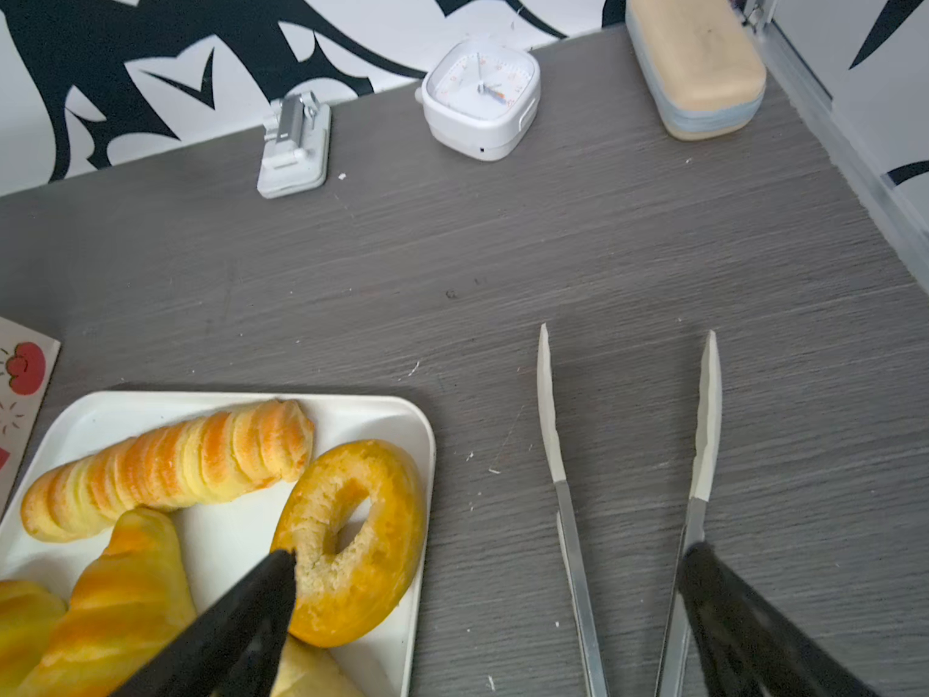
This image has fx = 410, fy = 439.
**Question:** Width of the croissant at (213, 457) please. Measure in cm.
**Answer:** 5.1 centimetres or so.

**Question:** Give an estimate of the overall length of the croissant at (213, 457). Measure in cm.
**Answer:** 19.8 centimetres end to end.

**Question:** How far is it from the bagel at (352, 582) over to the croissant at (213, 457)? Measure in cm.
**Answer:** I get 12.3 centimetres.

